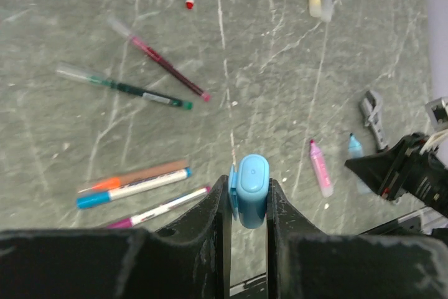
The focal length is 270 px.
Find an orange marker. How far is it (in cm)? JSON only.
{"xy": [109, 184], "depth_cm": 28.8}
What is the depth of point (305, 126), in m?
0.455
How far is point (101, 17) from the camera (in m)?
0.295
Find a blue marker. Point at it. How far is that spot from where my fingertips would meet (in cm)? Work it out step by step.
Where the fingertips would meet: pixel (252, 182), depth ≈ 14.9 cm
Blue marker: pixel (247, 182), depth ≈ 11.4 cm
Ahead = object depth − fingertip depth = 11.4 − 14.9 = -3.5 cm
Right of the fingertips ≈ 0.0 cm
Down from the fingertips ≈ -0.4 cm
Straight-line distance = √(ahead² + right² + down²) = √((-3.5)² + 0.0² + (-0.4)²) = 3.5 cm
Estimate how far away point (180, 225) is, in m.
0.082
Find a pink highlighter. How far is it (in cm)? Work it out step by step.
Position in the image: (315, 154)
Edges: (311, 139), (329, 196)
Span in the image = √((329 − 311)² + (196 − 139)²) = 60 px
Actual span ≈ 10.4 cm
Depth = focal length × actual span ÷ span in the image = 270 × 10.4 ÷ 60 = 46.8 cm
